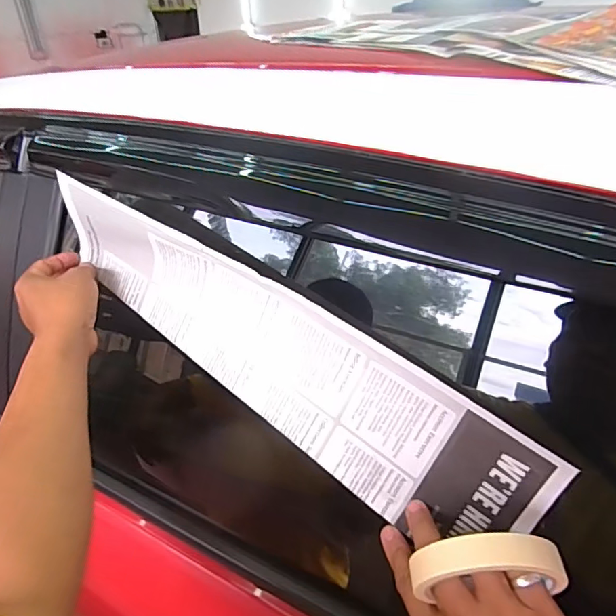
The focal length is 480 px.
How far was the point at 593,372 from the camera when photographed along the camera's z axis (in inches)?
24.04

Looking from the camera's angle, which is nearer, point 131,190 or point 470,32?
point 470,32

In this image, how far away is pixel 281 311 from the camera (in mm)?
433

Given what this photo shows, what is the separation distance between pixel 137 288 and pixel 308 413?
24.1cm

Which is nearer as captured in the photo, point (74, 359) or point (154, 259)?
point (74, 359)

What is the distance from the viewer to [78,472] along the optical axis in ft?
1.271

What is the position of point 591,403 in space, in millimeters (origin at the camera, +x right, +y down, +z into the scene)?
(350, 118, 610)

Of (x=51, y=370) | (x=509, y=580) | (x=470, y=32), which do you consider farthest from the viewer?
(x=470, y=32)

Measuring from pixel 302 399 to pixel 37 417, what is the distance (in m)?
0.220

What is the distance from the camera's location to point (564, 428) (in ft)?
2.127

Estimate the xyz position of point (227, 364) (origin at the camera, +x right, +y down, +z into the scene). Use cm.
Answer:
(-7.9, 5.5, 47.0)

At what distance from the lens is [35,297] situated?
1.568 ft

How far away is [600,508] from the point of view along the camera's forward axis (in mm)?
588

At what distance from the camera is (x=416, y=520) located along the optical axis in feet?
1.218

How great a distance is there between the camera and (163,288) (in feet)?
1.658

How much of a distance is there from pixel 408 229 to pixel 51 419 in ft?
1.710

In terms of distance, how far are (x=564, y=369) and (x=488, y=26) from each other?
436 millimetres

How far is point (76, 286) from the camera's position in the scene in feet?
1.565

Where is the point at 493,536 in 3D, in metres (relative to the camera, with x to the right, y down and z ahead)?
(0.113, 0.140, 0.302)

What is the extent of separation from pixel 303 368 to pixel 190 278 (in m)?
0.149

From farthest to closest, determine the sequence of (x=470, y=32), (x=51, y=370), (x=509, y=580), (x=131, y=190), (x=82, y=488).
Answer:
(x=131, y=190), (x=470, y=32), (x=51, y=370), (x=82, y=488), (x=509, y=580)

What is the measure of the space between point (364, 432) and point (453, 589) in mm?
125

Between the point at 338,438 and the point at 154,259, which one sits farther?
the point at 154,259
